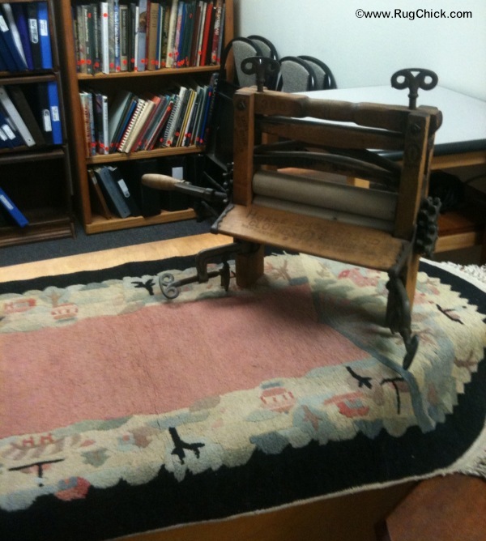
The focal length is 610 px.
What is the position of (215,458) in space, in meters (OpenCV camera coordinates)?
(-0.04, 0.25, 0.82)

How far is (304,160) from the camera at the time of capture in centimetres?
98

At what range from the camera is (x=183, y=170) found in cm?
304

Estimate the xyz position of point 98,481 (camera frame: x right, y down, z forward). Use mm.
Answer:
(-185, 269, 775)

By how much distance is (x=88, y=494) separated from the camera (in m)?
0.76

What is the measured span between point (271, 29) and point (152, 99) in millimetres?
631

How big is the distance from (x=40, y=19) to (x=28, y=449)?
2141mm

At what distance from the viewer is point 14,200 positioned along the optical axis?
2994mm

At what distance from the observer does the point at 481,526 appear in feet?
2.80

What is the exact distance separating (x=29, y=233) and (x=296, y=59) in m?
1.48

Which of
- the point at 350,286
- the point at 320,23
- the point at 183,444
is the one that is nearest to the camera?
the point at 183,444

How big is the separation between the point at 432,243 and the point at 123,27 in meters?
2.17

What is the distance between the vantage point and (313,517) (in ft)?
2.94

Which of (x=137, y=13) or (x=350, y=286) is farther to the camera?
(x=137, y=13)

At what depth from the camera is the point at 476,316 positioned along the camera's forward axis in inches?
43.6

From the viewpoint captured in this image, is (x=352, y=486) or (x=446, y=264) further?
(x=446, y=264)

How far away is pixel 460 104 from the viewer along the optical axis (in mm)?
1705

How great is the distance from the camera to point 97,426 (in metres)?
0.85

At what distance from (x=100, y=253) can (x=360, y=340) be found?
629 mm

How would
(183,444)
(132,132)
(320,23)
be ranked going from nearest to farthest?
(183,444), (320,23), (132,132)

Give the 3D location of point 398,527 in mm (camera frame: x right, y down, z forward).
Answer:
(216, 358, 845)

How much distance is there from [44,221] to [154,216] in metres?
0.53
